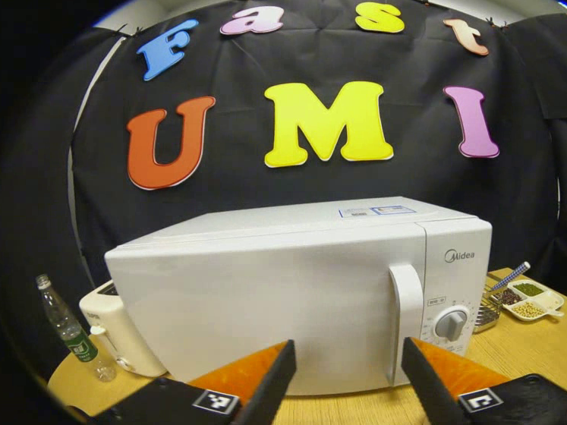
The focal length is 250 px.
The distance between the lens and the white microwave @ 293,302 is 187 millimeters.
A straight line from the control dial @ 451,325 to the white microwave @ 293,302 would be 153 millimeters long.
For the control dial @ 451,325 versus the divided dish @ 528,302, closer to the camera is the control dial.
Along the camera's viewing axis, pixel 313,400 is 204 millimeters out.
The actual distance between the divided dish @ 528,302 and pixel 278,349 is close to 486 millimeters.
